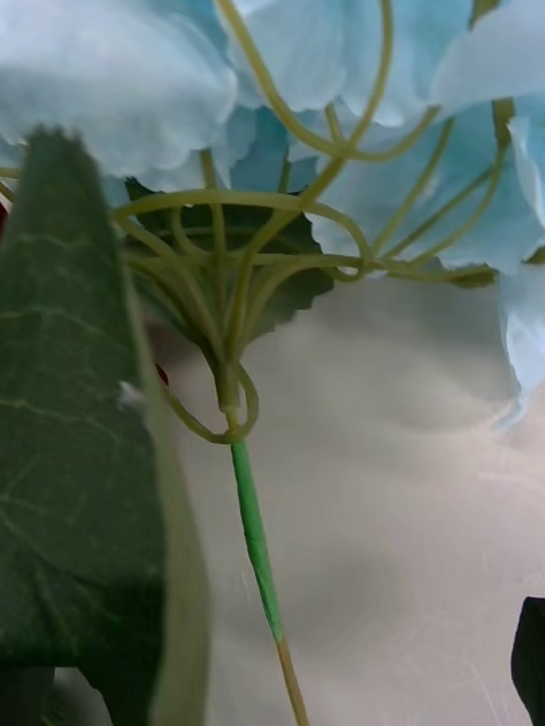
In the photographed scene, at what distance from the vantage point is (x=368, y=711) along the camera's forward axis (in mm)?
145

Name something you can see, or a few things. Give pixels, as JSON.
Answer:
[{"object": "leaf", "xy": [63, 460]}]

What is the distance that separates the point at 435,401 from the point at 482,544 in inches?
1.56

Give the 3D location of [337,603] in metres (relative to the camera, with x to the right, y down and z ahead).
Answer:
(0.018, 0.065, 0.143)

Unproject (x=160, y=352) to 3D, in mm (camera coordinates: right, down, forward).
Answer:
(-30, -3, 141)

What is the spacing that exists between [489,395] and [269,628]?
0.284 feet

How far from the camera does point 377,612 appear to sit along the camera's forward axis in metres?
0.14

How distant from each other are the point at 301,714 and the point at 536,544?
8.0 centimetres

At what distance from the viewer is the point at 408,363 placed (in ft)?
0.44

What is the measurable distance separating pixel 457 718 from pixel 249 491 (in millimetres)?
84

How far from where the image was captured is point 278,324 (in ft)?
0.45

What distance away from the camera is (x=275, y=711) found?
0.15 m

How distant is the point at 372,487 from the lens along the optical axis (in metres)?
0.14

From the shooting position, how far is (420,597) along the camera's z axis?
0.460 ft

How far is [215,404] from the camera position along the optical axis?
141mm
